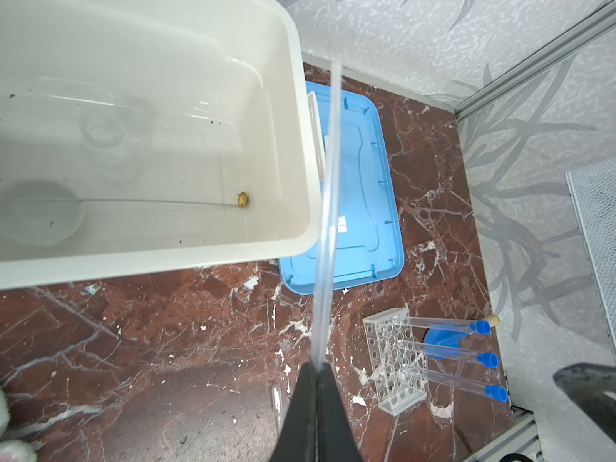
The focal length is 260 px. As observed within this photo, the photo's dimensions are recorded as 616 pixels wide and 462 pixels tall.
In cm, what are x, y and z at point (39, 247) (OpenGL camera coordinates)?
(-27.7, -1.6, -27.8)

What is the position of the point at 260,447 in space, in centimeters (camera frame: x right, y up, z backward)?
(-6.0, -25.8, -33.3)

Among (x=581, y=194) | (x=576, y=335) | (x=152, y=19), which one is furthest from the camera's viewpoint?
(x=576, y=335)

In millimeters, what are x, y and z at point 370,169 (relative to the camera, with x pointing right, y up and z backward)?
(123, 112, -499)

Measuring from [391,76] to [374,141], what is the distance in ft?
0.626

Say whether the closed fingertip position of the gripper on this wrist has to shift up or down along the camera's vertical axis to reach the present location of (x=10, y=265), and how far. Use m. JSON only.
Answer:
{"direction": "up", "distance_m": 0.034}

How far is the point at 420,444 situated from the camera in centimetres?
43.7

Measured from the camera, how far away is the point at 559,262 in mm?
541

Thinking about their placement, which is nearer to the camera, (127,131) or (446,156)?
(127,131)

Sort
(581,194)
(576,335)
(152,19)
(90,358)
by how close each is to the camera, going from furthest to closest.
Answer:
1. (576,335)
2. (581,194)
3. (90,358)
4. (152,19)

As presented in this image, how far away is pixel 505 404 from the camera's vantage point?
55.3 cm

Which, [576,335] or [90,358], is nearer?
[90,358]

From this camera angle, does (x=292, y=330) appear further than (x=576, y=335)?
No

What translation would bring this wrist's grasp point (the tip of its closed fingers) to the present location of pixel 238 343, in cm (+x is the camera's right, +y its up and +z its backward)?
(-9.3, -8.7, -25.1)

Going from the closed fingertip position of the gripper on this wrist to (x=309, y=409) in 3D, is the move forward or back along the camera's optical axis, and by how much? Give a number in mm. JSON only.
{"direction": "back", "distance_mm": 24}

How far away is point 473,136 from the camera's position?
0.708 metres

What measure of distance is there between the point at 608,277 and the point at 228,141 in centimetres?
63.7

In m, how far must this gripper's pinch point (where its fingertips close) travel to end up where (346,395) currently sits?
0.359

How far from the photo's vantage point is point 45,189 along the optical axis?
287mm

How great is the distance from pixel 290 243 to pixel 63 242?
259 millimetres

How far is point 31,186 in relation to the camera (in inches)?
11.12

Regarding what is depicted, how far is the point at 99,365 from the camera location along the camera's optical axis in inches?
11.12

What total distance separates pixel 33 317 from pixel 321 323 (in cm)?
33.0

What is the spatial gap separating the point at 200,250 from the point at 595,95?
2.506 feet

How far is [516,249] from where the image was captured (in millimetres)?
613

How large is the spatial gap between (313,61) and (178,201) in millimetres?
362

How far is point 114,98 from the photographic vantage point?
0.328 meters
